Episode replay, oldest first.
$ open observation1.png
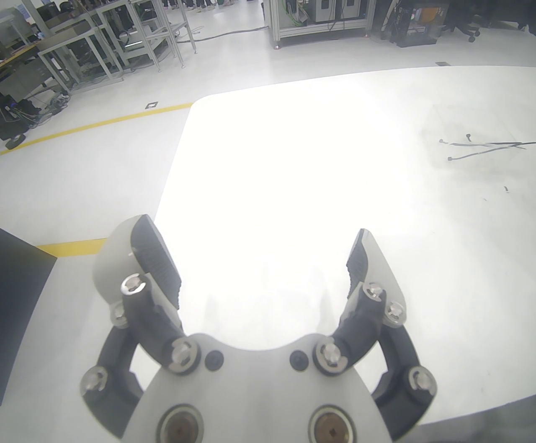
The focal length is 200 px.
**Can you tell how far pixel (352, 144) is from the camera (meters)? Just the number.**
0.322

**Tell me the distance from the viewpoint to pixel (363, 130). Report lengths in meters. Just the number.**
0.341

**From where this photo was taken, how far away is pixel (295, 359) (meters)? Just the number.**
0.059

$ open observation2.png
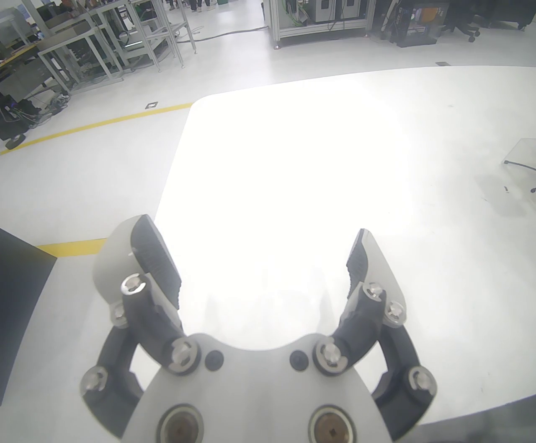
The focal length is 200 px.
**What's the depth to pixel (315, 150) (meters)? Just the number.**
0.327

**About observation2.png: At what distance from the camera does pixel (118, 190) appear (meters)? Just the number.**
1.421

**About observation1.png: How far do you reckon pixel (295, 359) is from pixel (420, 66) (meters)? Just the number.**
2.808

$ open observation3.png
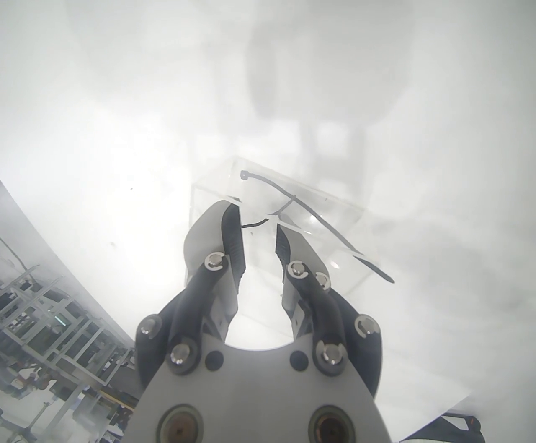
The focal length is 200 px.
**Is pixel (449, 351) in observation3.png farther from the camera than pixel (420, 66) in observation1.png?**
no

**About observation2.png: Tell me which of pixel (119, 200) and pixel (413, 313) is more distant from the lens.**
pixel (119, 200)

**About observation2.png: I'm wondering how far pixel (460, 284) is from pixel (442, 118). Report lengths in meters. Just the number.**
0.312

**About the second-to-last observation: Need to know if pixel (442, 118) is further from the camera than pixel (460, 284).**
yes

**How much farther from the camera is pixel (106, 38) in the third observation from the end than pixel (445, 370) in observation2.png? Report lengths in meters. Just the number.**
2.434

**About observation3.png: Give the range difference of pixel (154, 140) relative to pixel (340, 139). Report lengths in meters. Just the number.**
0.035

